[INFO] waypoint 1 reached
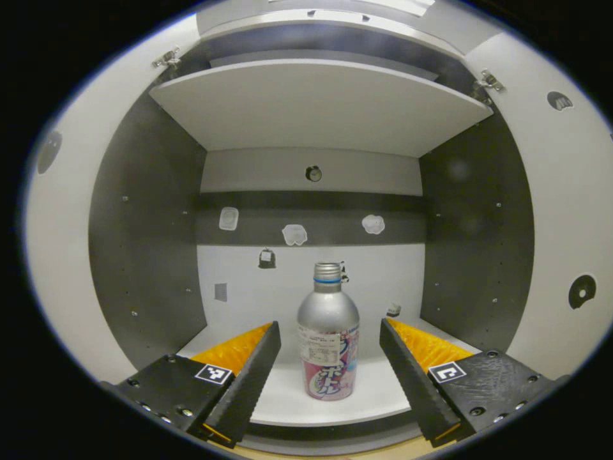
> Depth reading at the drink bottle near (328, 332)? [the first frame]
15.0 cm
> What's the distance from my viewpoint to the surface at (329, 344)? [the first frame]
14.9 cm
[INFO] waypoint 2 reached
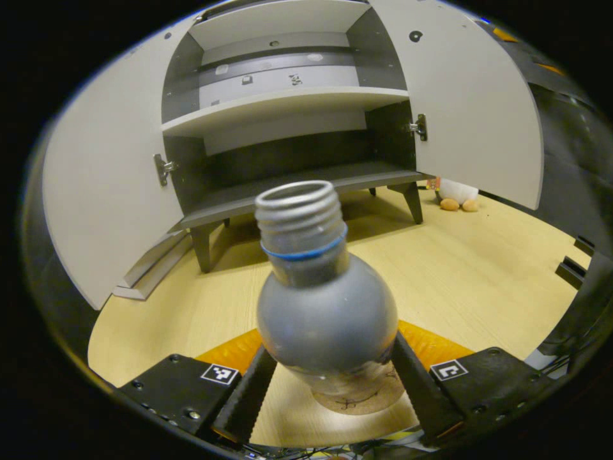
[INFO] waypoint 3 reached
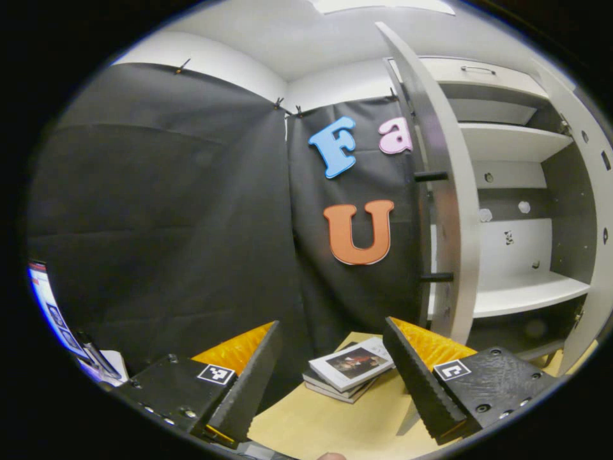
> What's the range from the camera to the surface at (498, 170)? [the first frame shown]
17.6 cm
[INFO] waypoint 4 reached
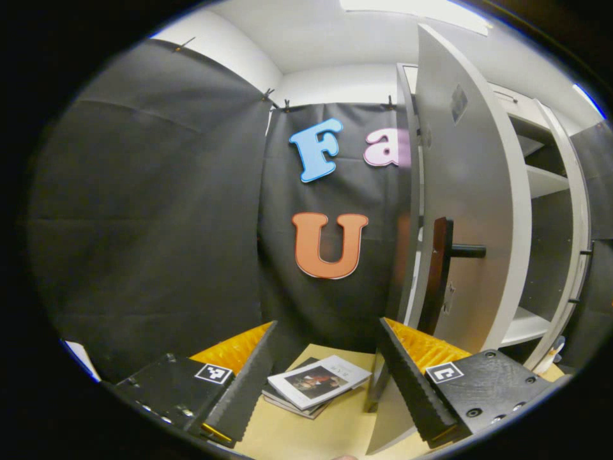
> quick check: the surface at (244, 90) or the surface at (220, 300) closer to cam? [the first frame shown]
The surface at (244, 90)
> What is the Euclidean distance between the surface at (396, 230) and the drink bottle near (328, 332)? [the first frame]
29.7 cm
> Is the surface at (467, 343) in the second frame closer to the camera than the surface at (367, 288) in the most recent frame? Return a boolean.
True
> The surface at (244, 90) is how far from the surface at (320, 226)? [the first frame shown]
29.0 cm
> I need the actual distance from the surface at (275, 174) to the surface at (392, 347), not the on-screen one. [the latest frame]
94.1 cm
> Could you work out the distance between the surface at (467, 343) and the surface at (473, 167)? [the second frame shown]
24.5 cm
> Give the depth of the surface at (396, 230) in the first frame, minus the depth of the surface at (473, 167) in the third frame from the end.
18.9 cm
